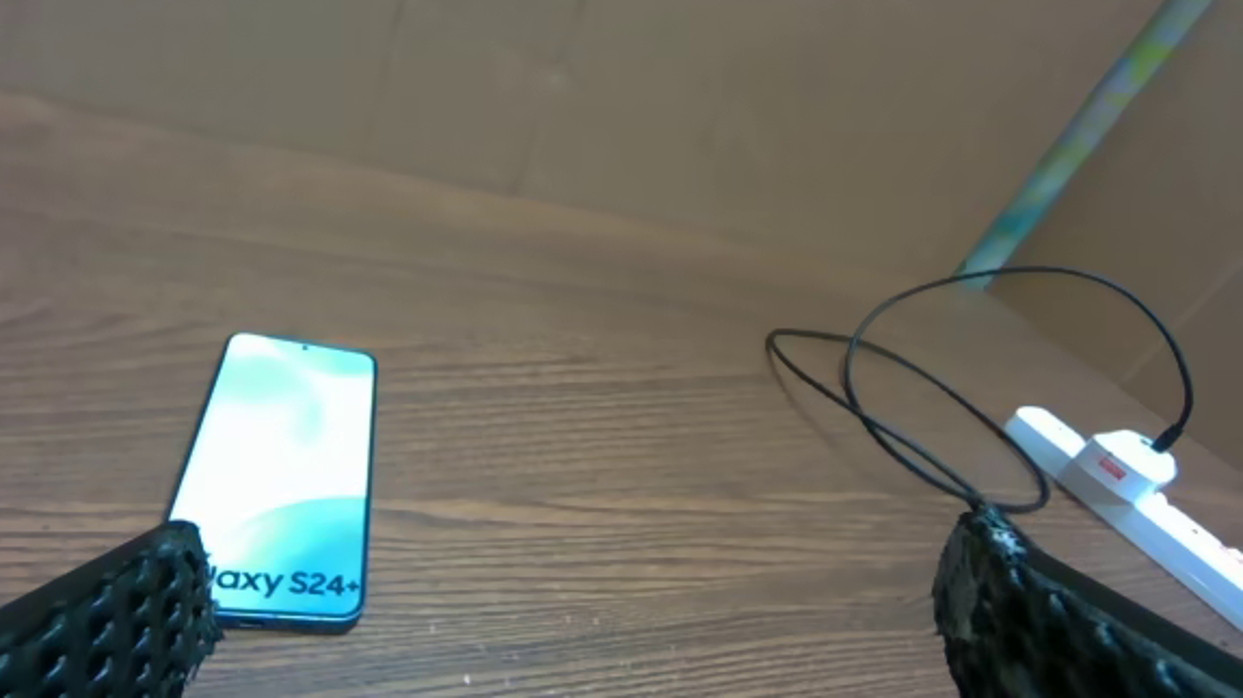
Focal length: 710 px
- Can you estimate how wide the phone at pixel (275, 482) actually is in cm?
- 7.3 cm
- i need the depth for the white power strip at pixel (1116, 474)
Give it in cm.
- 52.0 cm
